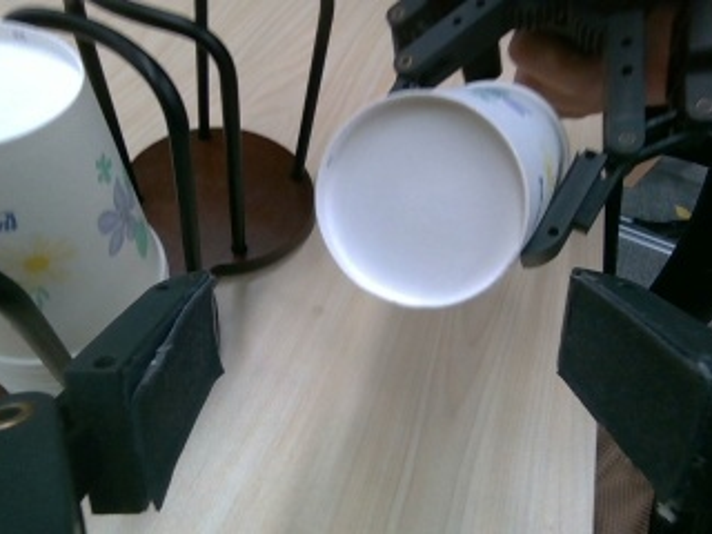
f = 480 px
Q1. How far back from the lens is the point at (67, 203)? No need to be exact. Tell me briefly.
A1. I'd estimate 121 millimeters.

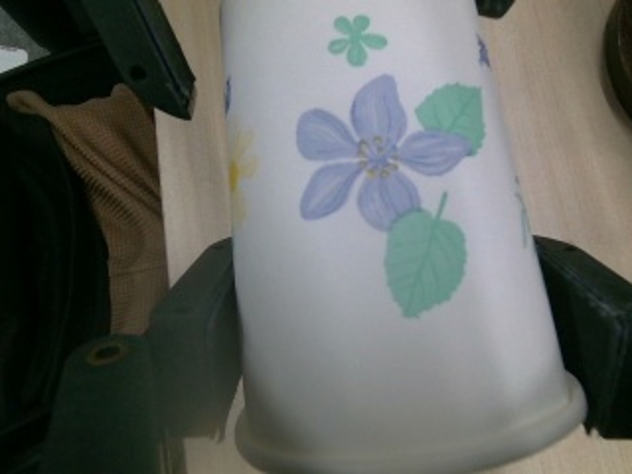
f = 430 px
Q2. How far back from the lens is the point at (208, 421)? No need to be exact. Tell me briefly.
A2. I'd estimate 65 millimeters.

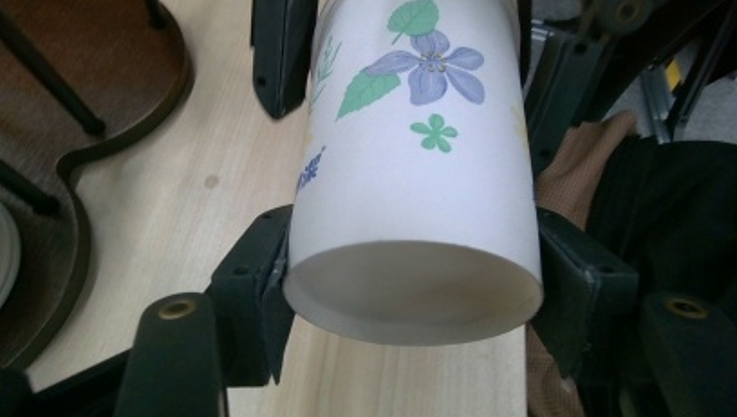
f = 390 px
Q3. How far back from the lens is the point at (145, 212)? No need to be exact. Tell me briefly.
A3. I'd estimate 165 millimeters.

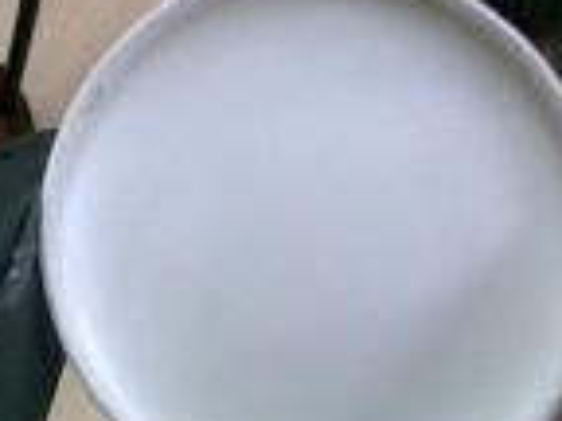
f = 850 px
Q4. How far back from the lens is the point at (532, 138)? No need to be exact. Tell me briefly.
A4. I'd estimate 79 millimeters.

